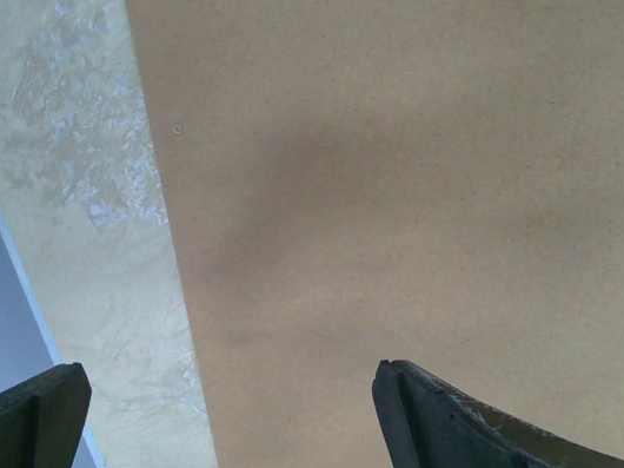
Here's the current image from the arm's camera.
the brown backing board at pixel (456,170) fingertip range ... 11.8 cm
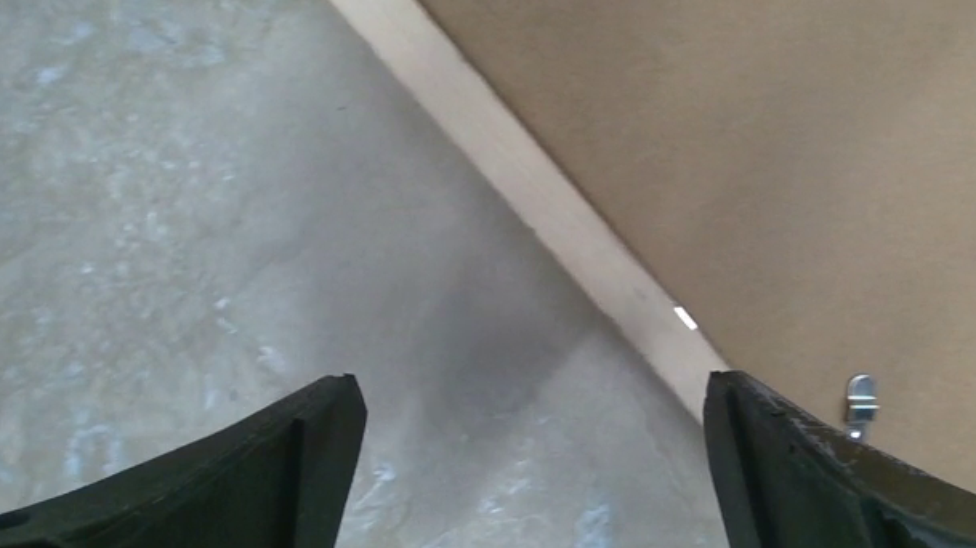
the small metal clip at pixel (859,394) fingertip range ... 10.6 cm
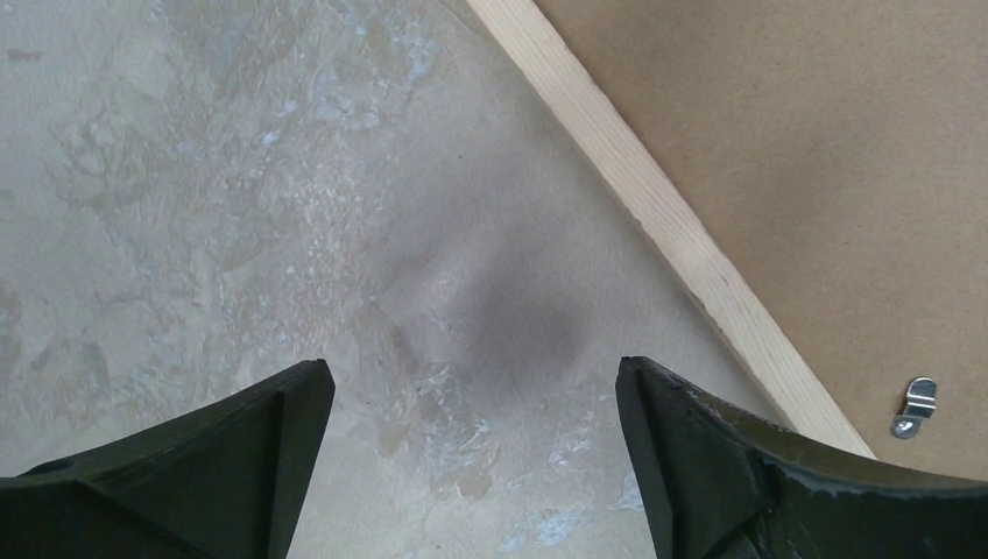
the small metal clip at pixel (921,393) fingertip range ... 14.6 cm
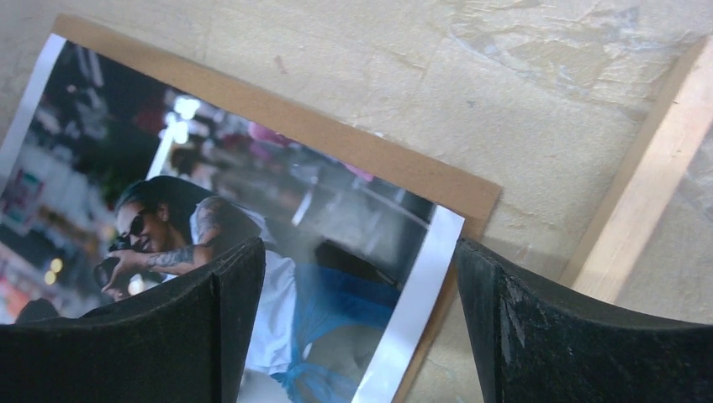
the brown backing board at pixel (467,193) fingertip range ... 5.7 cm
